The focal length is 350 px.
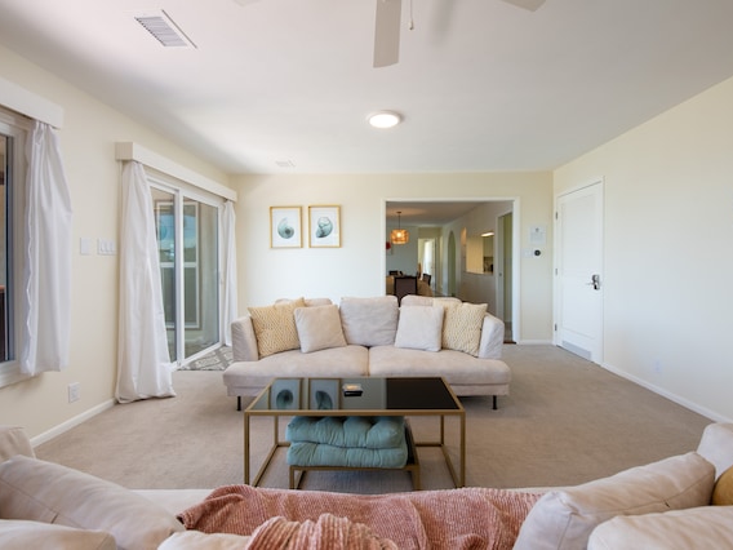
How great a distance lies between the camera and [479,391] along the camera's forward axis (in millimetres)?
2878

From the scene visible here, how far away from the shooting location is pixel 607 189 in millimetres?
4016

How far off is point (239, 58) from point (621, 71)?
2.66 m

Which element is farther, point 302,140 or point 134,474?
point 302,140

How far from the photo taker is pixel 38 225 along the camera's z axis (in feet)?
7.59

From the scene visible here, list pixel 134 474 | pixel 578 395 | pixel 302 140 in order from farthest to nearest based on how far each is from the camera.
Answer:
1. pixel 302 140
2. pixel 578 395
3. pixel 134 474

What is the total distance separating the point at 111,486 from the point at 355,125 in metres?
3.36

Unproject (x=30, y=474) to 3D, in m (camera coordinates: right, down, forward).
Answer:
(-0.74, 0.44, 0.79)

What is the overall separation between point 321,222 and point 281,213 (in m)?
0.63

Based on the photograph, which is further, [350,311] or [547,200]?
[547,200]

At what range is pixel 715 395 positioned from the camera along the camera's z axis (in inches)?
107

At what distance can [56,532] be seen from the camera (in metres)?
0.55

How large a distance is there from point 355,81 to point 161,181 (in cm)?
245

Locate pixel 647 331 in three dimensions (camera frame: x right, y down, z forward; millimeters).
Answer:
(2738, 546, 3402)

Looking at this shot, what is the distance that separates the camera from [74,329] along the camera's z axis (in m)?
2.68

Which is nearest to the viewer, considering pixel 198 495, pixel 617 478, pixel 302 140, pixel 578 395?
pixel 617 478

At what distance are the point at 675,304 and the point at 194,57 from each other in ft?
14.0

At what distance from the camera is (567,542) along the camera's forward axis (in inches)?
24.8

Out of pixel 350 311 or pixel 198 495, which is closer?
pixel 198 495

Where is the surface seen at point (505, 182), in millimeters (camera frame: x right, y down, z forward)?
(2083, -1382, 5251)

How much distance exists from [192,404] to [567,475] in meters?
2.84

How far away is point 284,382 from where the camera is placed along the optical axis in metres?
2.35

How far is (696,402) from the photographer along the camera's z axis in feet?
9.41
